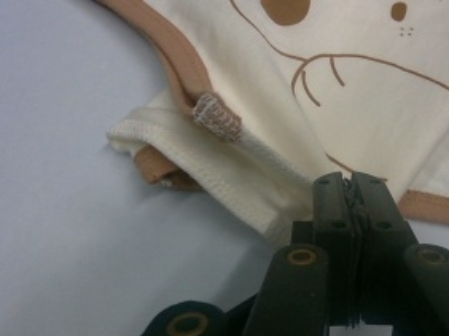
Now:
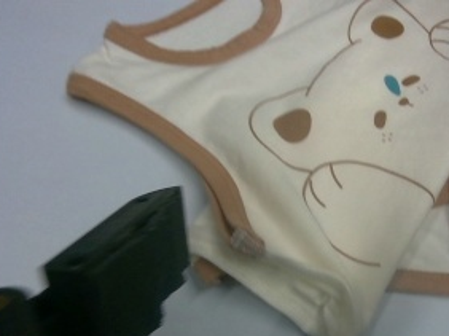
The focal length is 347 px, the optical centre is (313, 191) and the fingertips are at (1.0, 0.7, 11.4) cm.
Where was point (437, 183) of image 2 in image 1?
out of view
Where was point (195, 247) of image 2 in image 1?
[140, 132]
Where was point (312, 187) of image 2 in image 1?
[305, 79]
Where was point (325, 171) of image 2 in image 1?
[324, 63]
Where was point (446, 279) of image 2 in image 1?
out of view
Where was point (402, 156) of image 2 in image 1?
[424, 54]
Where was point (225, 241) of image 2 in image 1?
[184, 118]
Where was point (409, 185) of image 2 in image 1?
[433, 87]
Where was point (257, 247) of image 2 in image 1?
[230, 123]
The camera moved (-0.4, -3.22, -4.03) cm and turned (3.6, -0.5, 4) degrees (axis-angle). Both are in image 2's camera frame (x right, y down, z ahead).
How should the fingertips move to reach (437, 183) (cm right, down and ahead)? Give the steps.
Same point in image 1: out of view, so can't triangulate
Depth by eye ≈ 17.4 cm
Right of the camera = (x - centre x) · depth / focal length = (437 - 313) · 17.4 / 347 = 6.2 cm
Down from the camera = (y - centre y) · depth / focal length = (183 - 191) · 17.4 / 347 = -0.4 cm
Offset = (right, down, depth) - fingertips = (6.2, -0.4, 17.4) - (1.0, 0.7, 11.4) = (5.2, -1.1, 6.0) cm
Between the fingers? no
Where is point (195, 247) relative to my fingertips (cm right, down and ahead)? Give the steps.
Same point in image 1: (140, 132)
Lens distortion: small
Corrected for the turn = (140, 132) rotated by (-3.6, 0.5, -4) degrees = (142, 166)
Disparity in y = 166 - 247 = -81 px
Pixels from centre = 166 - 191 = -25 px
Depth = (focal length · move down - pixels from centre · move ahead) / disparity = (347 · (-3.22) - (-25) · (-4.03)) / (-81) = (-1117.34 - 100.75) / (-81) = -1218.09 / (-81) = 15.0 cm
Right of the camera = (x - centre x) · depth / focal length = (195 - 313) · 15.0 / 347 = -5.1 cm
Down from the camera = (y - centre y) · depth / focal length = (247 - 191) · 15.0 / 347 = 2.4 cm
Offset = (right, down, depth) - fingertips = (-5.1, 2.4, 15.0) - (1.0, 0.7, 11.4) = (-6.1, 1.7, 3.6) cm
Between the fingers? no
